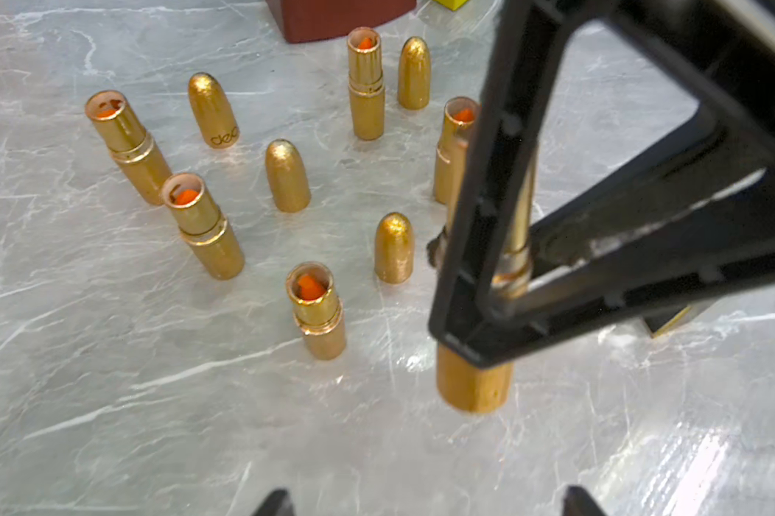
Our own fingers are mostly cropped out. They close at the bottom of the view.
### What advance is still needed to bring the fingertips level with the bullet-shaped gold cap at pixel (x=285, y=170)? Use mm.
159 millimeters.

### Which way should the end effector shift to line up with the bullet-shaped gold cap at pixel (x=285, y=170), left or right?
Left.

